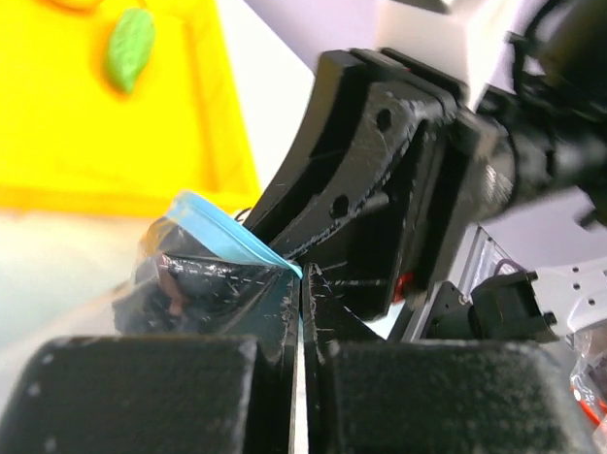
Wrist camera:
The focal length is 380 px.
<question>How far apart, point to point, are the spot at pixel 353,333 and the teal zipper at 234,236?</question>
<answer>6.4 centimeters</answer>
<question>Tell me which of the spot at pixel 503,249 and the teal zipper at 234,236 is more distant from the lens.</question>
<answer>The spot at pixel 503,249</answer>
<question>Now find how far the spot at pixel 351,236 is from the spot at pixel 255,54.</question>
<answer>55.6 centimeters</answer>
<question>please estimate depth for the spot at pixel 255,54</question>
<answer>61.3 centimeters</answer>
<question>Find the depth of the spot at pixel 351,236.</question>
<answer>14.4 centimeters</answer>
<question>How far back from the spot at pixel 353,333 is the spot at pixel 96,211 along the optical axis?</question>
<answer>25.1 centimeters</answer>
